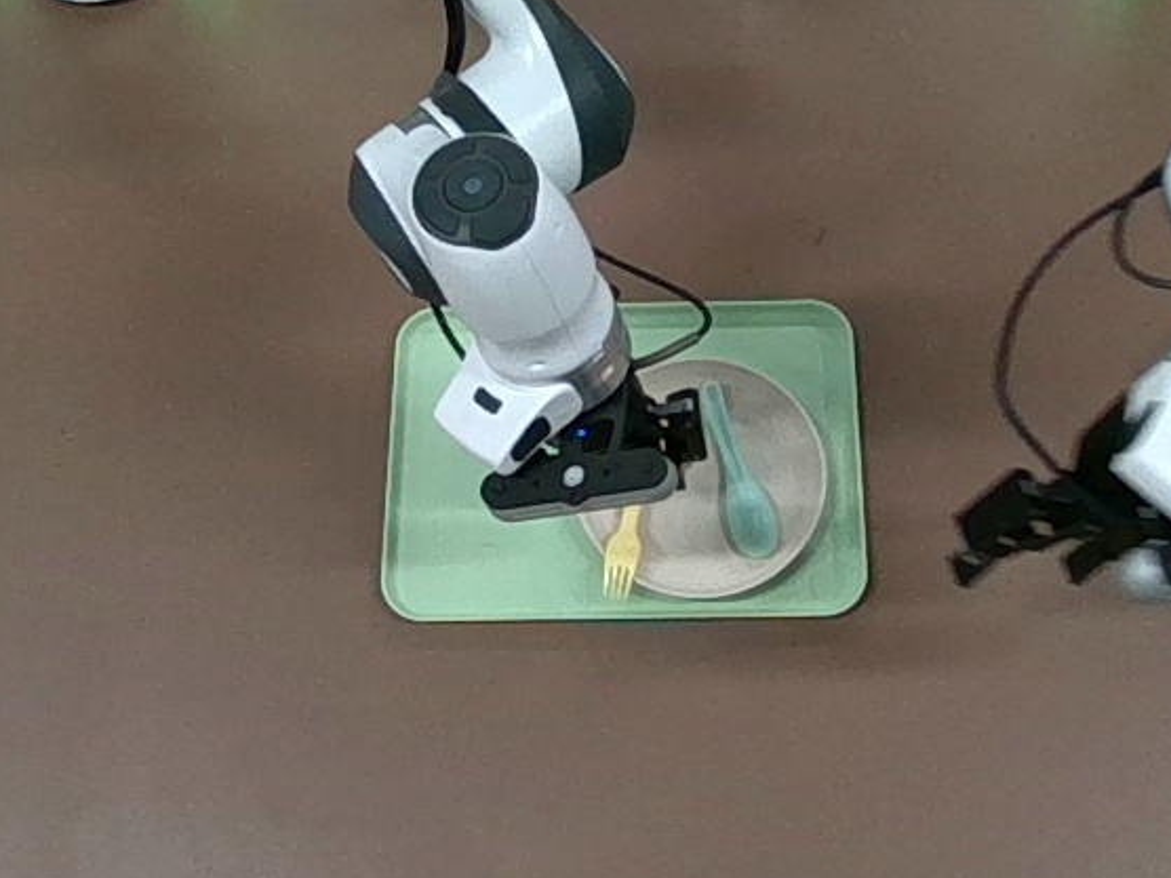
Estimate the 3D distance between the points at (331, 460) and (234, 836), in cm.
30.1
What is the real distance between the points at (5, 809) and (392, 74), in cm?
69.6
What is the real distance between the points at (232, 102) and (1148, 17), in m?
0.844
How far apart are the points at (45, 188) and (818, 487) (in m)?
0.733
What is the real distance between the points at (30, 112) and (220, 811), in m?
0.660
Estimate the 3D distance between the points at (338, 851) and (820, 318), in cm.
57.0
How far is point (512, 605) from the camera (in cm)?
108.6
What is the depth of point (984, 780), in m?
1.037
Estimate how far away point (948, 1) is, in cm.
129.3
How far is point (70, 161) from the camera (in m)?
1.251
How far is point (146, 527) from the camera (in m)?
1.122
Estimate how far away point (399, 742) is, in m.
1.061
